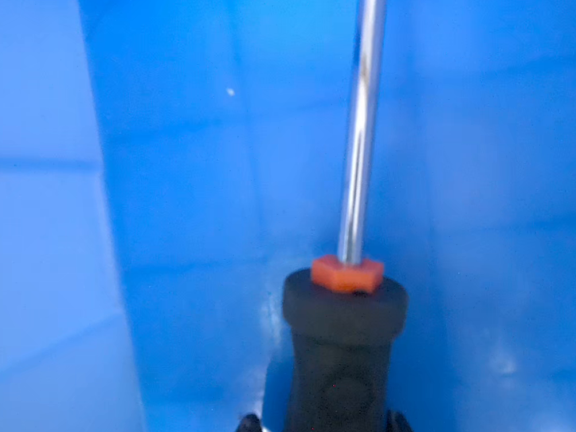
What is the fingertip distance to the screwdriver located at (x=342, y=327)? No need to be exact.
0.03 m.
